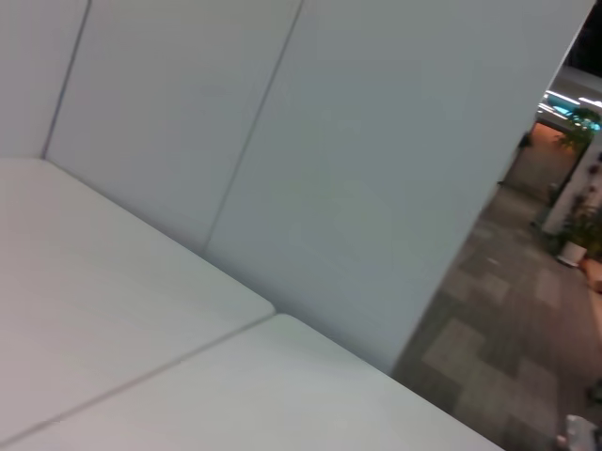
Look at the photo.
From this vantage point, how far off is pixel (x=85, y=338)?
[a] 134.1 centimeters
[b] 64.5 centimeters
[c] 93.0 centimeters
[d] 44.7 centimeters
b

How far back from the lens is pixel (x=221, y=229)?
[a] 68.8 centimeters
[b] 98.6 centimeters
b

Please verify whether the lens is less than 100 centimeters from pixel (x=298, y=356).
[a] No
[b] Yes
b

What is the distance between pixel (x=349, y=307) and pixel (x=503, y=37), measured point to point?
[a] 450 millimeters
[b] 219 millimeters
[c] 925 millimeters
a

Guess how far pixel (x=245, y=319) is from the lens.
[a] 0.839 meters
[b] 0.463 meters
a

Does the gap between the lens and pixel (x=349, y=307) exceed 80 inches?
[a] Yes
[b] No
b

